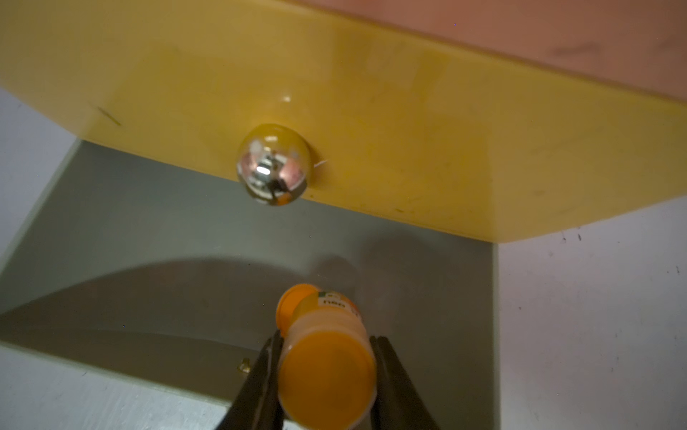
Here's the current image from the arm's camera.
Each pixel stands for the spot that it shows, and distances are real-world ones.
The distance from the spot at <160, 127> to the spot at <87, 163> is 7.5cm.
From the look of it, the spot at <196, 106> is 7.2cm from the camera.
The actual distance between the spot at <196, 106> and the spot at <532, 347> is close to 28.4cm.
Checking the spot at <266, 113> against the spot at <151, 133>, the farther from the camera turns out to be the spot at <151, 133>.
The image puts the spot at <264, 358> at a depth of 7.4cm.
Comparing the spot at <532, 347> and the spot at <87, 163>, the smaller distance from the camera belongs to the spot at <87, 163>.
